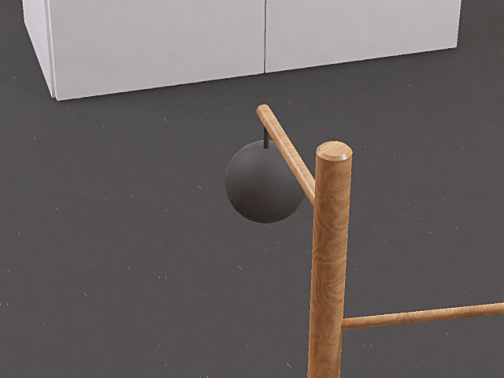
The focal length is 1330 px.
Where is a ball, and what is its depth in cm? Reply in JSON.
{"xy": [262, 184], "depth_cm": 85.8}
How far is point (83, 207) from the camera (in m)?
1.361
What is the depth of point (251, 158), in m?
0.864
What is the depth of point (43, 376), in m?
1.138
